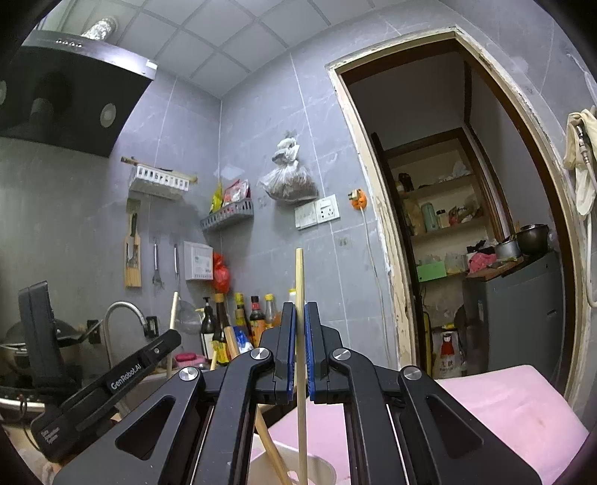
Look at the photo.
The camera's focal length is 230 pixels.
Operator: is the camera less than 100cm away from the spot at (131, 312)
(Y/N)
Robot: Y.
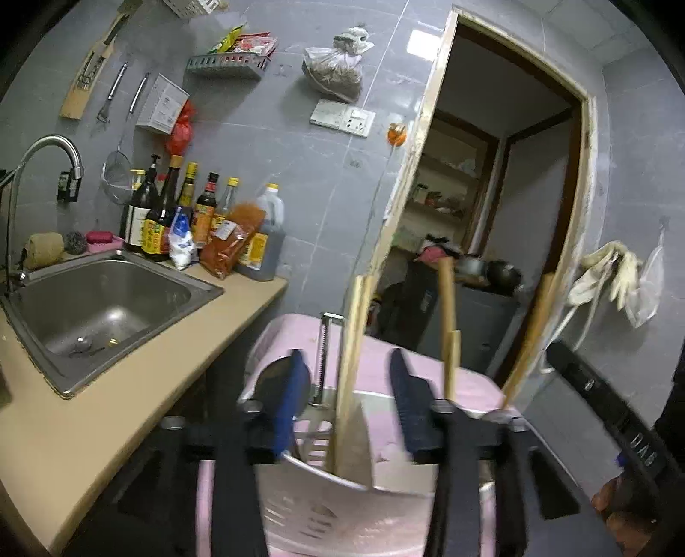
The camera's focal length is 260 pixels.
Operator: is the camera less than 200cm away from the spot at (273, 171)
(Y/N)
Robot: Y.
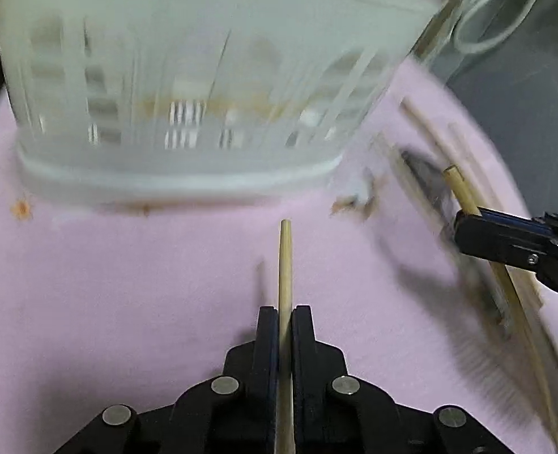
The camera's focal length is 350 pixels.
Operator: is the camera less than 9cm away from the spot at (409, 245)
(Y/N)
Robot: N.
